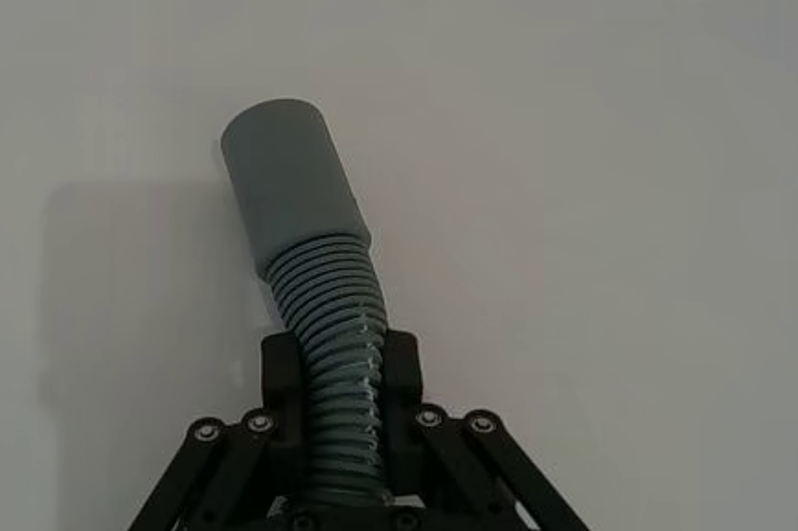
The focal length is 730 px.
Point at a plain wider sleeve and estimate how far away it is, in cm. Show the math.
Location: (289, 169)
Endpoints: (236, 198), (340, 167)
Apparent size = sqrt((340 - 236)^2 + (198 - 167)^2) = 109 px
Actual size ≈ 2.7 cm
Distance = focal length * actual size / apparent size = 730 * 2.7 / 109 = 18.1 cm
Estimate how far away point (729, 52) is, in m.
0.259
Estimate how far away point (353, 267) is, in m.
0.174
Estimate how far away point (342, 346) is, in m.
0.165
